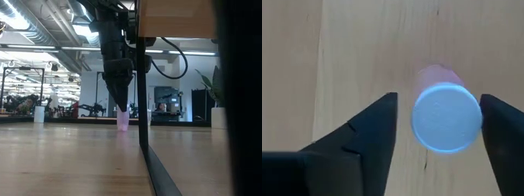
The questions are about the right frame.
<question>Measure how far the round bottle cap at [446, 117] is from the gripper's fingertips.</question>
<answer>15mm</answer>
